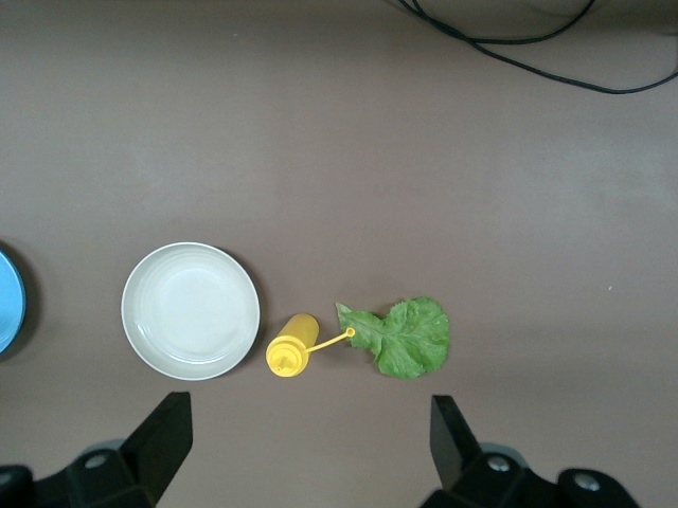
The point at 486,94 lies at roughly 57 cm from the camera.
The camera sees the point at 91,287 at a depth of 60 cm.
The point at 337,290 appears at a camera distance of 59 cm.
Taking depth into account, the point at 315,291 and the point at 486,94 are 37 cm apart.
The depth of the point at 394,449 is 61 cm.
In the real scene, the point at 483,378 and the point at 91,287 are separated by 59 cm, point to point.
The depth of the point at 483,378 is 60 cm.
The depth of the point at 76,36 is 58 cm.
